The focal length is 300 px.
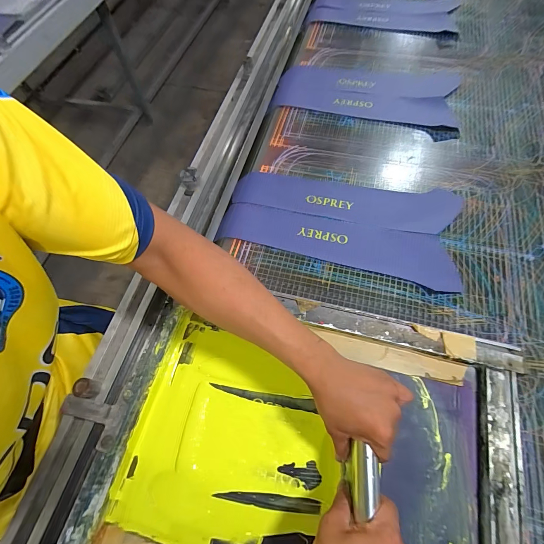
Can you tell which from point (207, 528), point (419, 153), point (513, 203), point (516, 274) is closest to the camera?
point (207, 528)

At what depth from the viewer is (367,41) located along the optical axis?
34.32 inches

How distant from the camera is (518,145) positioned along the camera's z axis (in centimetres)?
64.8

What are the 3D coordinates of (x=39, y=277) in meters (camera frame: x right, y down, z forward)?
(-0.202, 0.005, 0.261)

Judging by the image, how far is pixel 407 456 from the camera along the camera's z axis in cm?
40.7

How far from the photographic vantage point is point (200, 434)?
0.43 m

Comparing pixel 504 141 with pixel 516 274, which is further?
pixel 504 141

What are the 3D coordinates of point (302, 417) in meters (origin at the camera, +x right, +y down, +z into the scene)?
(0.044, 0.210, 0.433)

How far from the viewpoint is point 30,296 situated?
0.843 feet

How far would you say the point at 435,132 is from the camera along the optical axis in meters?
0.68

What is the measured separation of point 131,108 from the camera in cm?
200.6

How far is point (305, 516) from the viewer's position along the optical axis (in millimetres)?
383

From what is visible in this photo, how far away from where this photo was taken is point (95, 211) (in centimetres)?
22.9

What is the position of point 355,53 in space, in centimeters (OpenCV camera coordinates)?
(23.7, -61.8, 85.1)

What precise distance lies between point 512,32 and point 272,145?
29.97 inches

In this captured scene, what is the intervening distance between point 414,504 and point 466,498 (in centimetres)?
6.5

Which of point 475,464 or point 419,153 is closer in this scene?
point 475,464

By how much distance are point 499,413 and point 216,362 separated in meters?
0.40

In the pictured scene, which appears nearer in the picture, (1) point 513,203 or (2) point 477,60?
(1) point 513,203

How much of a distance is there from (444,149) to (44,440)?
875 mm

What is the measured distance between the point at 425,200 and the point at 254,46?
0.66 metres

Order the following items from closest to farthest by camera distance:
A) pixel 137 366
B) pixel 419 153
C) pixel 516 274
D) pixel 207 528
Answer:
pixel 207 528 < pixel 137 366 < pixel 516 274 < pixel 419 153

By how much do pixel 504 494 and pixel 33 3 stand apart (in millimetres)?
1905
